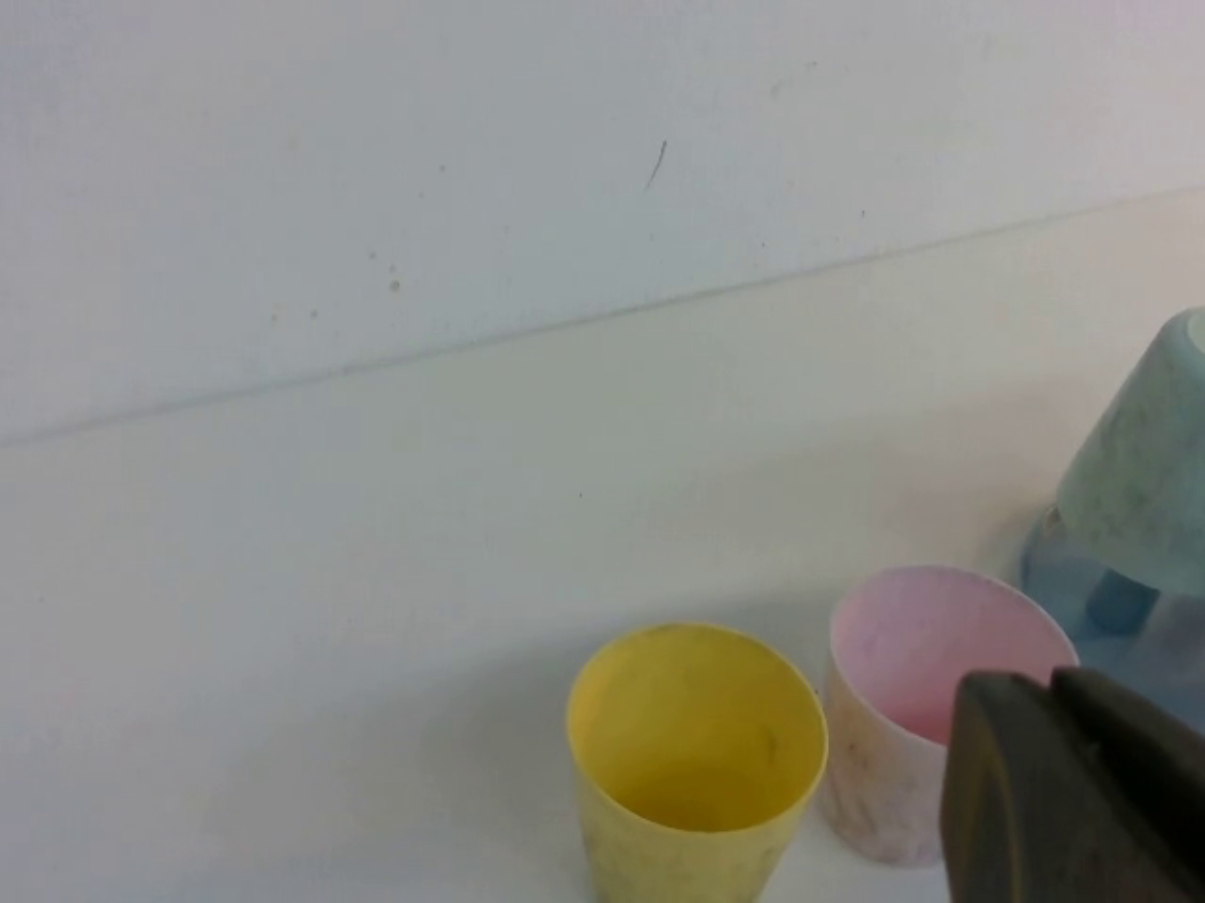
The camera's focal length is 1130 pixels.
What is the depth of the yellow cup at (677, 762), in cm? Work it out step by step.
Actual size: about 8.3 cm
Edges: (575, 762), (825, 762)
Size in the image = 825 - 575 = 250 px
Distance from the camera = focal length * actual size / size in the image = 1130 * 8.3 / 250 = 37.5 cm
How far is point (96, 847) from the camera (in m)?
0.409
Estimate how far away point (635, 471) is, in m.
0.574
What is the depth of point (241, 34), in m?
0.488
